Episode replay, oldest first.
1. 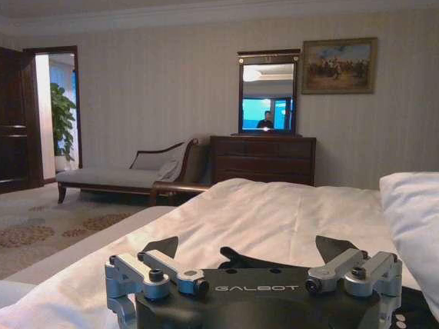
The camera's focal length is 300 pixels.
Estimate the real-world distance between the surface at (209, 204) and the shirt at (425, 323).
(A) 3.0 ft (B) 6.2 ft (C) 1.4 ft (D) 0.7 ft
A
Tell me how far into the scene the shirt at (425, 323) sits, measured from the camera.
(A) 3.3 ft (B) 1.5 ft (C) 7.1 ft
B
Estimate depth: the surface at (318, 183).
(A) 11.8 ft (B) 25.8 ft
A
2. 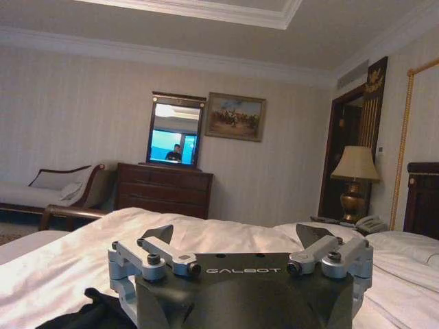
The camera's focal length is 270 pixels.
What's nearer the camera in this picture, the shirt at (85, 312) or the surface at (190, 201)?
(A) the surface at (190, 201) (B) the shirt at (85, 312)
B
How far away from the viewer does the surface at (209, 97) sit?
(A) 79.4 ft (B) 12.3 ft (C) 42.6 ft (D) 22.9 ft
B
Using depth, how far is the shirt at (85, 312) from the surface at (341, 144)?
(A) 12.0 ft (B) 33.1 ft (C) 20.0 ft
A
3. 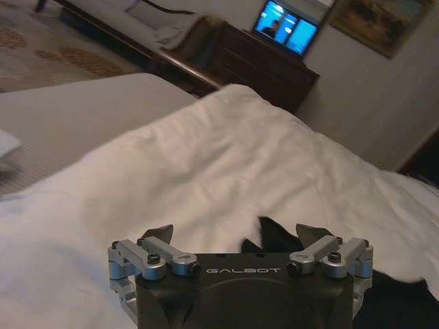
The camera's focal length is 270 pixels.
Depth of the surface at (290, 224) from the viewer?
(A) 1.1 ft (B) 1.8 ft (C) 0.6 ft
B
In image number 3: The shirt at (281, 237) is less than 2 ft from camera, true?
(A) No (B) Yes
B
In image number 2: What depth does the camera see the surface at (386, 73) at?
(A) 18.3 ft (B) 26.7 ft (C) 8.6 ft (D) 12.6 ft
C
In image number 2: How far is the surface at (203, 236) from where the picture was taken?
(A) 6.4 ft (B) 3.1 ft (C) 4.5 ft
C
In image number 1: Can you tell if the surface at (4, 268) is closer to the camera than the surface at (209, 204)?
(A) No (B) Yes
A
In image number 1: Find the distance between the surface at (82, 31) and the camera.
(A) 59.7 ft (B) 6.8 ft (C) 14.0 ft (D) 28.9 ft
C
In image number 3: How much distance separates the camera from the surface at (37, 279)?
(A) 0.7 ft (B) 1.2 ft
A
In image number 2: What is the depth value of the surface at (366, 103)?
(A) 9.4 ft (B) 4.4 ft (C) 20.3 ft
A
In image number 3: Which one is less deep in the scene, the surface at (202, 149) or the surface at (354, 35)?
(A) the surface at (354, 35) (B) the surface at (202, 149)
B
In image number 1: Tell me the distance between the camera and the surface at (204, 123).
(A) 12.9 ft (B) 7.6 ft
A
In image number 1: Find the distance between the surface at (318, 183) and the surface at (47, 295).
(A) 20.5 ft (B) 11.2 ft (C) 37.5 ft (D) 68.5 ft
B
